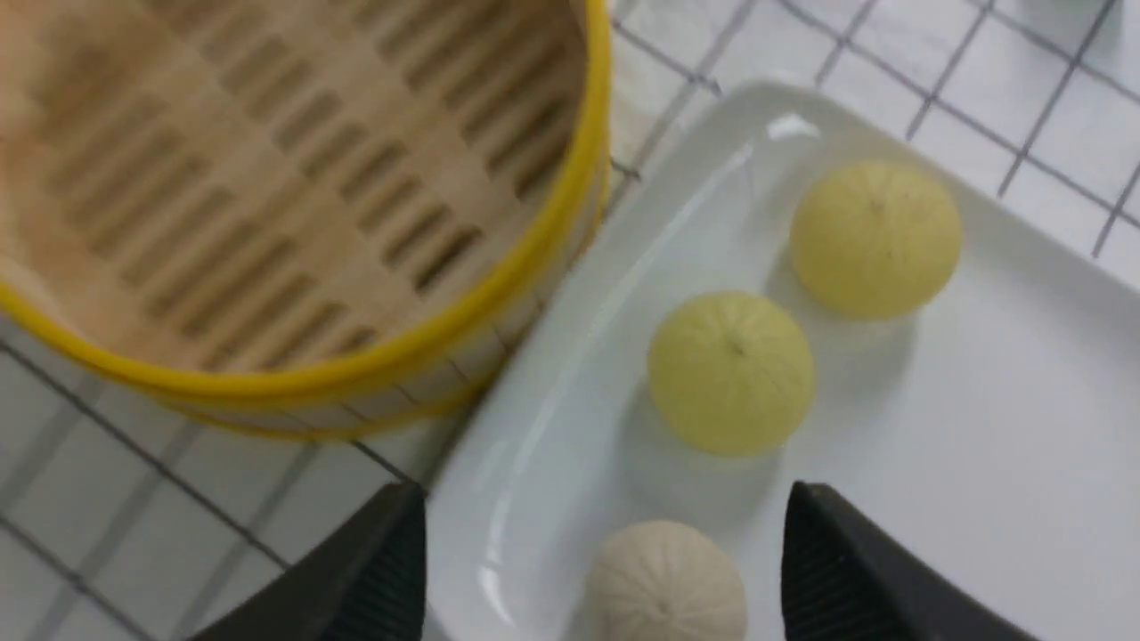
The white plate at (967, 433) is the target; the vertical direction the yellow bun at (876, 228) needs to travel in the image is down.
To place the yellow bun at the basket at (306, 170), the robot would have to move it horizontally to the left in the image.
Compared with the white plate at (967, 433), the basket at (306, 170) sits to the left in the photo.
